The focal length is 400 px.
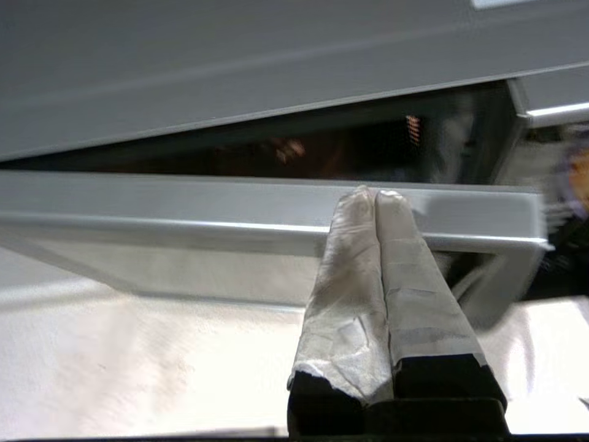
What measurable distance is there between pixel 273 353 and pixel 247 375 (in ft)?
0.125

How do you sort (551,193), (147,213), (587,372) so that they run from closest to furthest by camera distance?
(147,213) < (551,193) < (587,372)

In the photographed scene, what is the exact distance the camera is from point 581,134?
0.742 ft

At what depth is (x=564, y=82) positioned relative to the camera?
0.216 meters

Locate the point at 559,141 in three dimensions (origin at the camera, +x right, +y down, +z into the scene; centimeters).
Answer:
(16.4, -4.9, 23.3)

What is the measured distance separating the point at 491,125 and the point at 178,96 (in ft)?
0.663

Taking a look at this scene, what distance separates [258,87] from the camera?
254mm

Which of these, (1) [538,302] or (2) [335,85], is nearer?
(2) [335,85]

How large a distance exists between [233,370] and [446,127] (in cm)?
36.6

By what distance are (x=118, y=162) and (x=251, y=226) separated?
12.6 centimetres

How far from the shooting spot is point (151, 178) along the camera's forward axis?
0.763 ft

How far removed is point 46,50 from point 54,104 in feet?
0.194

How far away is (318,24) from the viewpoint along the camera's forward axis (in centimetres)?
27.1

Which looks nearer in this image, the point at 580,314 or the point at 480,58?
the point at 480,58

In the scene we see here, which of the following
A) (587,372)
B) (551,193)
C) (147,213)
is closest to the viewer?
(147,213)

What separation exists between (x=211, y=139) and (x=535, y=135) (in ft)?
0.653

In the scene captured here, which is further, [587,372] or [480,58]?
[587,372]

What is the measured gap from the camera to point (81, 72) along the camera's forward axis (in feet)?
0.959

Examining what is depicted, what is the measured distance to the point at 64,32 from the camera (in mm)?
318

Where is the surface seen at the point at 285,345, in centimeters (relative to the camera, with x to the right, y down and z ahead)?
(-1.0, 14.7, 47.3)

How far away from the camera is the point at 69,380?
524 mm

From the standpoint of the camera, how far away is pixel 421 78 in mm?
235

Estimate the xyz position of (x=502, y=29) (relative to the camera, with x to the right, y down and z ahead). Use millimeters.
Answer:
(130, -120, 240)
